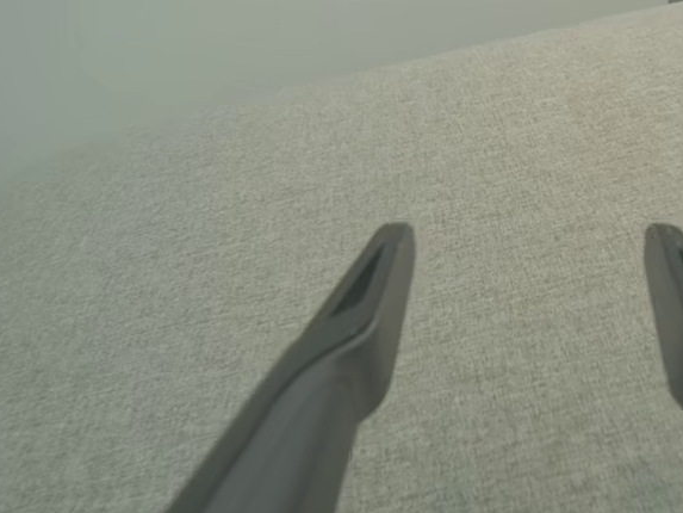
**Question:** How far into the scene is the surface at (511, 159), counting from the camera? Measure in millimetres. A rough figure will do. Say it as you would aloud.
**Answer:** Two hundred thirty-five millimetres.

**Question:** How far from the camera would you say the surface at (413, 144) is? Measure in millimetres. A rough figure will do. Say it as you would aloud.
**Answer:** Two hundred seventy millimetres.

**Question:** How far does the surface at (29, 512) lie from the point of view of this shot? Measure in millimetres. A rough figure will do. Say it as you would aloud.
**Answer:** One hundred ninety-seven millimetres.

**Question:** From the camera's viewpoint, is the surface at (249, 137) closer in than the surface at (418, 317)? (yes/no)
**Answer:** No.

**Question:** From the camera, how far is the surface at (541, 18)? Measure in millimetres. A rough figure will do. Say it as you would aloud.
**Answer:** Six hundred thirteen millimetres.

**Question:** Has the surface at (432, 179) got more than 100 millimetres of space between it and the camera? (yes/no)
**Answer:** Yes.

